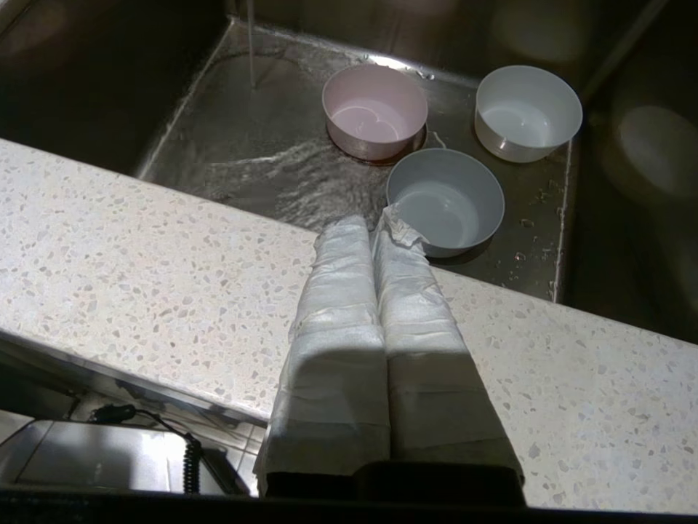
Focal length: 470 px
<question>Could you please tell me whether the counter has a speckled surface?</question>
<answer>Yes, the counter has a speckled surface.</answer>
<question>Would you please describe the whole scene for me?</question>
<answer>The photo looks down over a pale speckled counter into a metal sink that holds three round bowls in pink, white and bluish grey. Two gripper fingers wrapped in whitish material reach over the counter towards the bowls. Some water can be seen in the sink.</answer>
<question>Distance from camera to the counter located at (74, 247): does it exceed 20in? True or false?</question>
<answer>False</answer>
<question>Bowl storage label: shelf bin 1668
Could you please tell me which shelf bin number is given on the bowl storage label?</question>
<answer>The label gives shelf bin 1668.</answer>
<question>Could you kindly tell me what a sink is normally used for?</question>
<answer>A sink is normally used for washing things such as dishes or hands.</answer>
